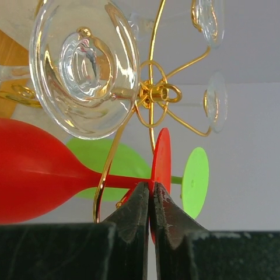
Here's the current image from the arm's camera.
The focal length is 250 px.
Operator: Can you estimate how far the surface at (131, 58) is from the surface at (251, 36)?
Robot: ~0.463m
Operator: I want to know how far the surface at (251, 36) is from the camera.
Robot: ~0.504m
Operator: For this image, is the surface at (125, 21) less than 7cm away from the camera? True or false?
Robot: false
